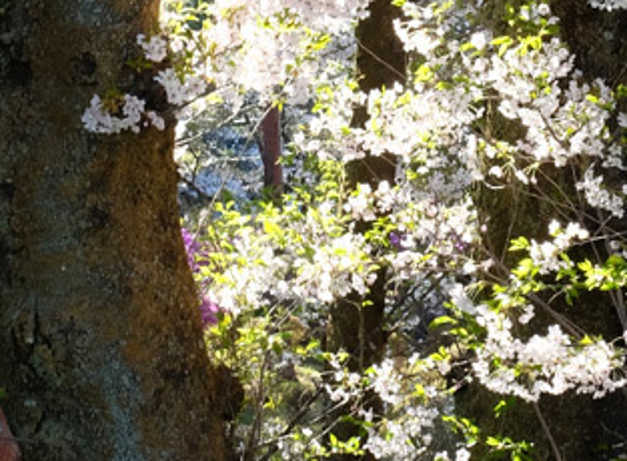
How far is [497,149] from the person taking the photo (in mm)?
5087

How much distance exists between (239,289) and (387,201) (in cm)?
81

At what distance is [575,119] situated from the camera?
4816 millimetres

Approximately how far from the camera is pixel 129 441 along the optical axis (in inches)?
168

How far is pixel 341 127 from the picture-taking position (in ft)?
19.1

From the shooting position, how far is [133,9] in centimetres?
434

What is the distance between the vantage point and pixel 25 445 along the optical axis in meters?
4.36

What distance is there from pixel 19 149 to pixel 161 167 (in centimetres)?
56

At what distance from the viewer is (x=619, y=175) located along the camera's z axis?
17.3ft

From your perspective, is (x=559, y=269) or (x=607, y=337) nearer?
(x=559, y=269)

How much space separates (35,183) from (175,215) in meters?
0.60

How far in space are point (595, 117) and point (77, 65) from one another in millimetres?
2022

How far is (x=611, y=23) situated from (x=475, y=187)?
1.01m

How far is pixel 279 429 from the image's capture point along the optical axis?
5495 mm

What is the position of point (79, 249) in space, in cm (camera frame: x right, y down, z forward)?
(-86, 7, 424)

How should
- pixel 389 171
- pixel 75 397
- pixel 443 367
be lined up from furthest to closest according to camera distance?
pixel 389 171 > pixel 443 367 > pixel 75 397

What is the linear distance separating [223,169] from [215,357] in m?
13.7

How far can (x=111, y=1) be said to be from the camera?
428 cm

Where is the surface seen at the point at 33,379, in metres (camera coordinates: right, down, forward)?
(-1.05, 0.56, 4.29)

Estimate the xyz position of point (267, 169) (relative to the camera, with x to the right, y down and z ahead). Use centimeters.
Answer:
(-76, -99, 1921)

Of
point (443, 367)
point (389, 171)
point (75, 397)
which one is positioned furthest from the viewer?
point (389, 171)

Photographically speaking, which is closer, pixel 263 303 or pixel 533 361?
pixel 533 361

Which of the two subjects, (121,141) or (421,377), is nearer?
(121,141)
